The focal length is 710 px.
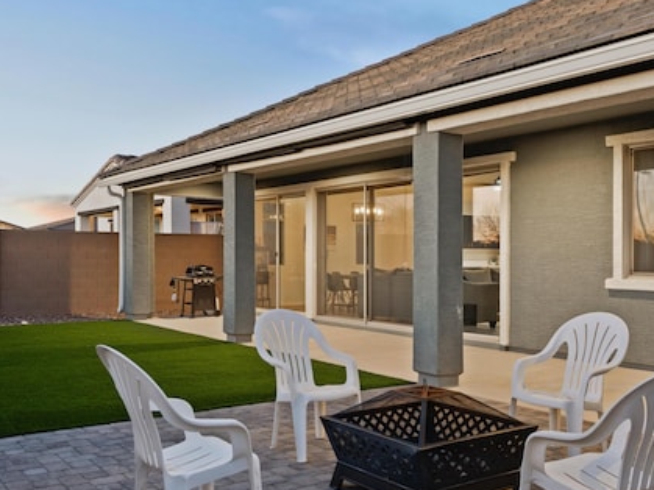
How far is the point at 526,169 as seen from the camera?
938 cm

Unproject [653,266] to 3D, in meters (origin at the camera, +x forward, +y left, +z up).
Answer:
(8.26, -3.79, -0.24)

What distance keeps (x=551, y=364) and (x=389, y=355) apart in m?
2.06

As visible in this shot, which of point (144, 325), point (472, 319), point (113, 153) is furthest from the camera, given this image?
point (113, 153)

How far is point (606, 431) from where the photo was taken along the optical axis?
2.74m

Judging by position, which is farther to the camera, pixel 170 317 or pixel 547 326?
pixel 170 317

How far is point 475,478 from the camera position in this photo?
149 inches

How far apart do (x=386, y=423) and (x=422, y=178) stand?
357 centimetres

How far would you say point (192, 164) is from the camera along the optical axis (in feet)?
37.1

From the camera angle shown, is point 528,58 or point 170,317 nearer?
point 528,58

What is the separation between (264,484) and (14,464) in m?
1.68

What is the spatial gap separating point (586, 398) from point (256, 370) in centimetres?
425

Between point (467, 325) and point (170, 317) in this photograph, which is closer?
point (467, 325)

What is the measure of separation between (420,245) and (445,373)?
4.31 feet

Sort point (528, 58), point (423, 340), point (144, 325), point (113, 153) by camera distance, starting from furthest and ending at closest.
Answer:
point (113, 153), point (144, 325), point (423, 340), point (528, 58)

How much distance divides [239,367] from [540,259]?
410 cm

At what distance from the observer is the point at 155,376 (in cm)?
771

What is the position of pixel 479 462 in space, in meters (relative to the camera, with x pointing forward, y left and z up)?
(3.80, -0.82, -1.17)

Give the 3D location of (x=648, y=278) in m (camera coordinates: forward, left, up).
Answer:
(8.14, -3.68, -0.38)

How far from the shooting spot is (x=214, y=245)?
1650 centimetres

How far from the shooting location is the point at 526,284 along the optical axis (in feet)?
30.8

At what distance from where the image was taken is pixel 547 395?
16.1 ft

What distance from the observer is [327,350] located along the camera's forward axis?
5136 millimetres
